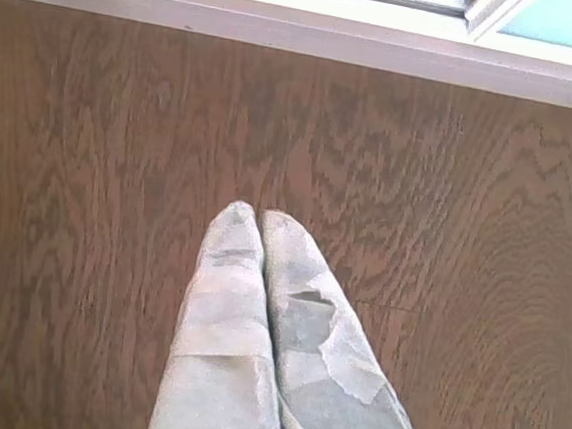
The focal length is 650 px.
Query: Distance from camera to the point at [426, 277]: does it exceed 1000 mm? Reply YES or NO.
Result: NO.
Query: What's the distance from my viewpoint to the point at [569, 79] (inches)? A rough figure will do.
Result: 23 in.
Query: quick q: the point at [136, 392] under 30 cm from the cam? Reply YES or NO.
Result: NO.
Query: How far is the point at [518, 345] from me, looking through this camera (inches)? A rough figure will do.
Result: 24 in.
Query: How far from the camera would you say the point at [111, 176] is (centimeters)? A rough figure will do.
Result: 55 cm.
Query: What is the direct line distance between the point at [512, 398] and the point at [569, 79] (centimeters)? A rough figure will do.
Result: 28 cm.
